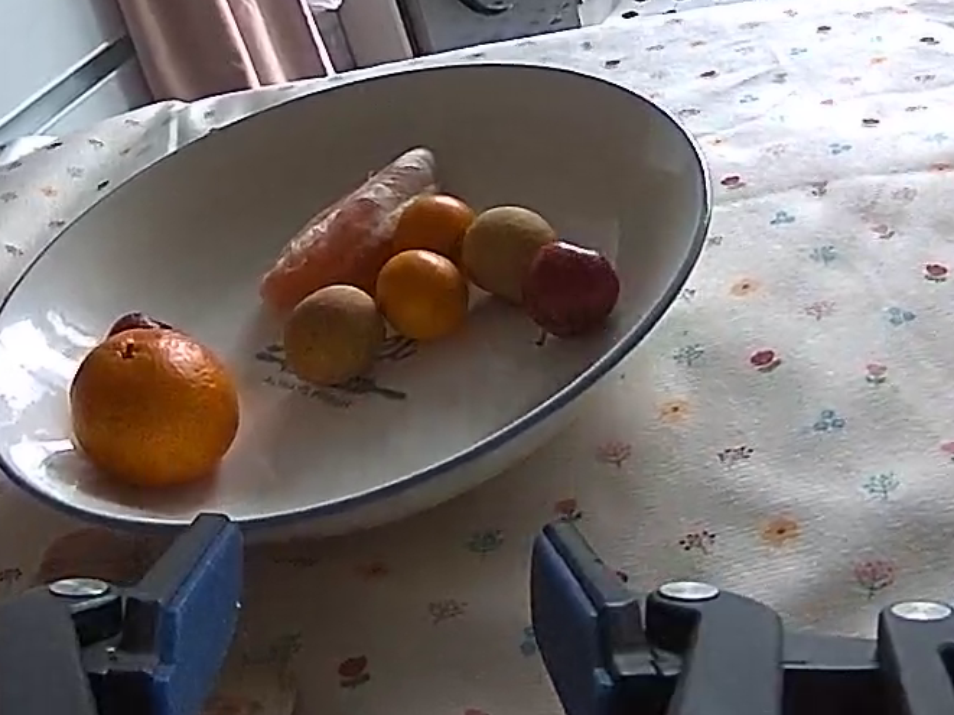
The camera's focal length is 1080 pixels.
**Question:** Scanning the picture left to right like English text, which would you reach first, the brown fruit at (498, 247) or the small orange at (153, 397)?
**Answer:** the small orange

**Question:** Would pushing the small orange at (153, 397) to the right, as seen from the camera, move it toward the brown fruit at (498, 247)?
**Answer:** yes

**Question:** After a quarter turn to the left, which edge would the bowl at (178, 247) be closer to, the top or bottom?
**Answer:** bottom

**Question:** If you push the bowl at (178, 247) toward the centre of the photo, on which side of it are you, right or left?
**Answer:** left

